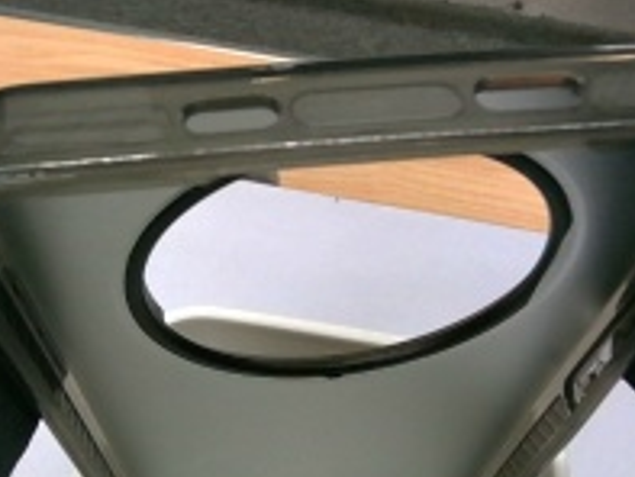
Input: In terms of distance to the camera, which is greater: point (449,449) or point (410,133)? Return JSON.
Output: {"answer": "point (449,449)"}
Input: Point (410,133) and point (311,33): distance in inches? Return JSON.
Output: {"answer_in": 51.3}
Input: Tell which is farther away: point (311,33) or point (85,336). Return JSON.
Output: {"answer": "point (311,33)"}
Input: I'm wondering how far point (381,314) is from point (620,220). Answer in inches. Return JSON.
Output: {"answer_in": 8.1}
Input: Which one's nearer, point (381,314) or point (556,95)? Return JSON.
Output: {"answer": "point (556,95)"}
